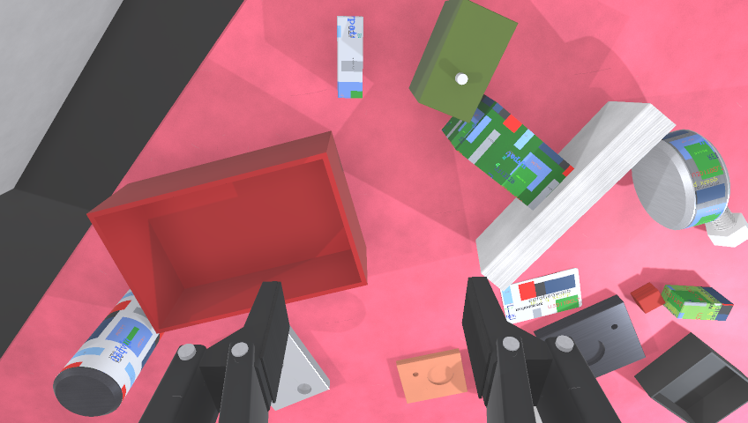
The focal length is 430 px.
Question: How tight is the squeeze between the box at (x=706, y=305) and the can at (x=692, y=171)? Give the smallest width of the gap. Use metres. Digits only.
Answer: 0.108

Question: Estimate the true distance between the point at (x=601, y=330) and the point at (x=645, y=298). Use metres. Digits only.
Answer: 0.058

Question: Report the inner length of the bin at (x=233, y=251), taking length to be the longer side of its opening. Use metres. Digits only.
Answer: 0.194

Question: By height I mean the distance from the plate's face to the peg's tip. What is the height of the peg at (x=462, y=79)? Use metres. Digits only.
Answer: 0.008

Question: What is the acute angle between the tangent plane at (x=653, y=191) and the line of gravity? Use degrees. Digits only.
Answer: 0

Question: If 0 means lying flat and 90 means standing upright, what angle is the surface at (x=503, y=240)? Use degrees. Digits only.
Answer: 75

